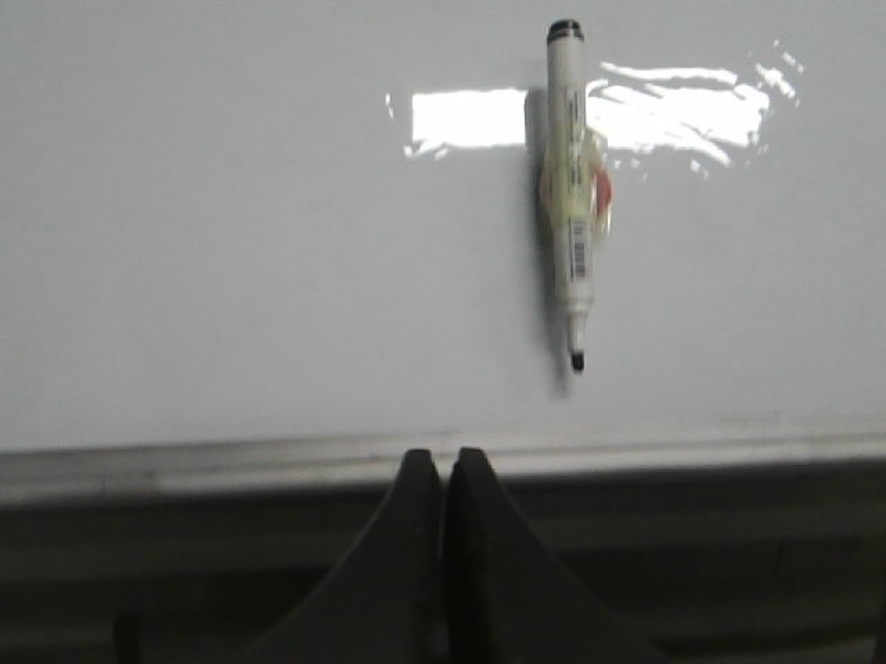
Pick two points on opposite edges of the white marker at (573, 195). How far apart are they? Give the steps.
Real size ≈ 3.0 cm
Endpoints: (541, 201), (610, 190)
Size in the image = √((610 - 541)² + (201 - 190)²) = 70 px
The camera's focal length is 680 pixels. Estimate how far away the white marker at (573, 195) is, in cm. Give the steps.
Depth = focal length × real size / size in the image = 680 × 3.0 / 70 = 29.1 cm
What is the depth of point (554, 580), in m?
0.07
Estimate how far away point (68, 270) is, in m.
0.28
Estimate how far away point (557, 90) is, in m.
0.28
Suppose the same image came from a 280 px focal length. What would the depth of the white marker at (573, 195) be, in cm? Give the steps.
Depth = focal length × real size / size in the image = 280 × 3.0 / 70 = 12.0 cm
